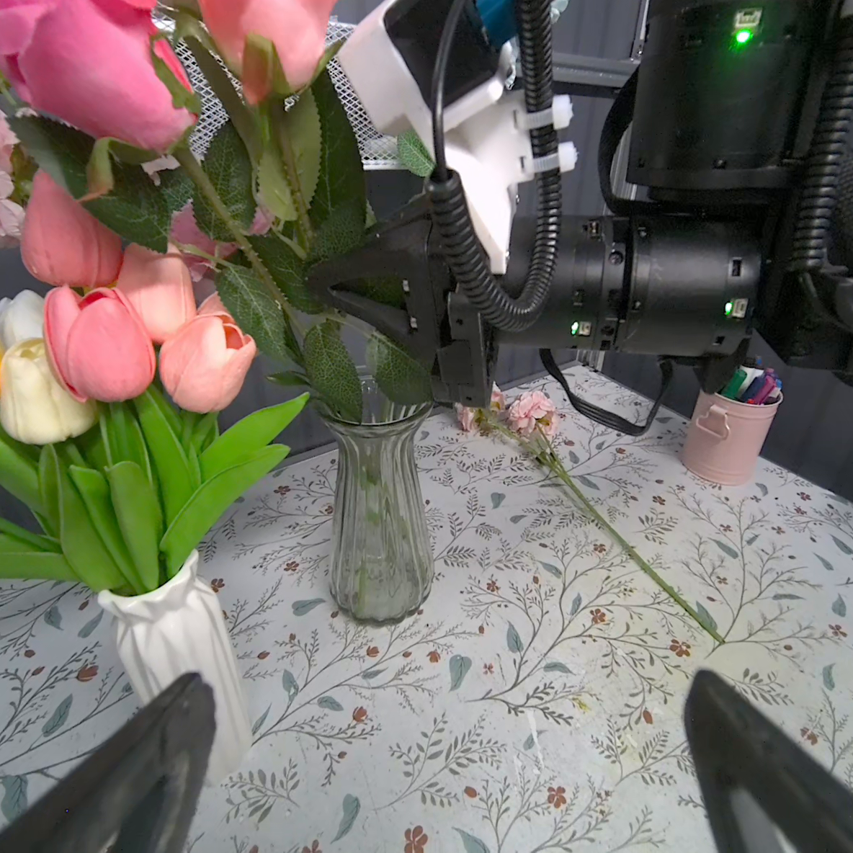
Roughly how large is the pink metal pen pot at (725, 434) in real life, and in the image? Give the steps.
True size ≈ 10.8 cm
Edge pixels: (708, 480), (738, 403)
Apparent size = √((738 − 708)² + (480 − 403)²) = 83 px
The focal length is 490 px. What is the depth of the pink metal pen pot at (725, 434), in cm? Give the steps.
Depth = focal length × true size ÷ apparent size = 490 × 10.8 ÷ 83 = 63.8 cm
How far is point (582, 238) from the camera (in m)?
0.198
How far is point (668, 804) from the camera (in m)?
0.348
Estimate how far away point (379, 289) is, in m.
0.232
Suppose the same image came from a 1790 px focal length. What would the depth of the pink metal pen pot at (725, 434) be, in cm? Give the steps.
Depth = focal length × true size ÷ apparent size = 1790 × 10.8 ÷ 83 = 232.9 cm
